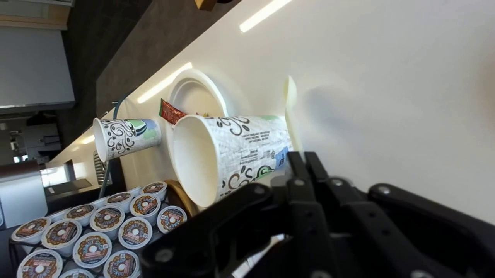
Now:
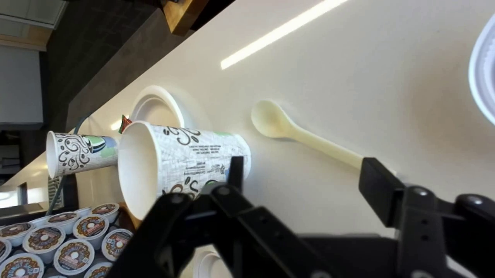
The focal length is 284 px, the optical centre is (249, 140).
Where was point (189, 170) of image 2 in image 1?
[244, 159]
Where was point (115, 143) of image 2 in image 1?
[155, 125]
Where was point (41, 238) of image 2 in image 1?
[105, 217]
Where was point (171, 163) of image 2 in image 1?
[228, 155]
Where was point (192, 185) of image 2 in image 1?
[247, 173]
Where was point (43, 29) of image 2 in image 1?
[62, 7]
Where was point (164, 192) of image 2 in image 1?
[224, 182]
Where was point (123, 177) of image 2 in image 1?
[179, 165]
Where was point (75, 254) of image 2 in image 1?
[136, 230]
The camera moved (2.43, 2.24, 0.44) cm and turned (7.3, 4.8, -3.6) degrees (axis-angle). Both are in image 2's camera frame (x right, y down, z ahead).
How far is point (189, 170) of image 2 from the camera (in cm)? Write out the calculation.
Same point in image 1: (244, 159)
Lens distortion: small
Corrected for the turn = (244, 159) rotated by (-7.3, -4.8, 3.6) degrees = (217, 195)
Parallax in x = 217 - 189 = 28 px
Pixels from centre = 217 - 249 = -32 px
Depth = (focal length * move right - pixels from centre * move ahead) / parallax = (284 * 2.43 - (-32) * 0.44) / 28 = (690.12 - (-14.08)) / 28 = 704.2 / 28 = 25.2 cm
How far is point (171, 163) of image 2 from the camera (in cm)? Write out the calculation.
Same point in image 1: (228, 155)
Lens distortion: small
Corrected for the turn = (228, 155) rotated by (-7.3, -4.8, 3.6) degrees = (201, 190)
Parallax in x = 201 - 171 = 30 px
Pixels from centre = 201 - 249 = -48 px
Depth = (focal length * move right - pixels from centre * move ahead) / parallax = (284 * 2.43 - (-48) * 0.44) / 30 = (690.12 - (-21.12)) / 30 = 711.24 / 30 = 23.7 cm
